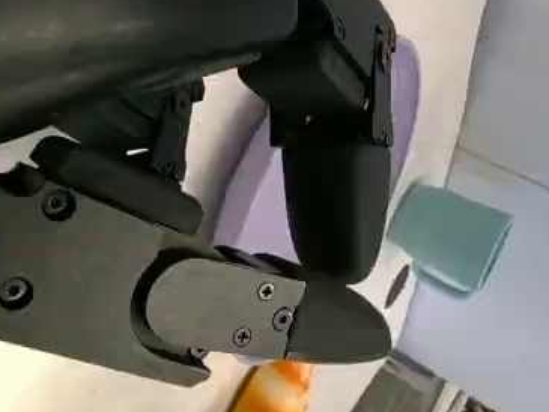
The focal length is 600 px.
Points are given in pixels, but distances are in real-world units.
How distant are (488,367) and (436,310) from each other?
3.88 inches

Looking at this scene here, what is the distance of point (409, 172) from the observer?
0.540 metres

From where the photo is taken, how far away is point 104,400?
0.277 meters

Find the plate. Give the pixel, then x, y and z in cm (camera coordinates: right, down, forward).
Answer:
(408, 95), at (8.5, -7.1, 37.2)

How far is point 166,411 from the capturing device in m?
0.338

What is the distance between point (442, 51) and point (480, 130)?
15.5 cm

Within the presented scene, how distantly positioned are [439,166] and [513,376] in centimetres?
31.8

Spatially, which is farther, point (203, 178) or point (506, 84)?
point (506, 84)

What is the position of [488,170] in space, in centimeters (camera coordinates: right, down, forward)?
(22.9, -3.8, 62.5)

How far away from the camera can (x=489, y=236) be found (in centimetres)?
50.5

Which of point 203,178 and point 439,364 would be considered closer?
point 203,178

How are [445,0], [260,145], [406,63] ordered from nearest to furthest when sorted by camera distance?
[260,145] < [406,63] < [445,0]

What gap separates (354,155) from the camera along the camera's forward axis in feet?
0.433

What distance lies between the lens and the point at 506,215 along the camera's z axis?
0.520 meters

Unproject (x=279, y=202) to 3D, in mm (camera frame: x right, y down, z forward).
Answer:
(3, -2, 333)

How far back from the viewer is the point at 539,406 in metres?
0.740

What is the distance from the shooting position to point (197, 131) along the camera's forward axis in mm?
251
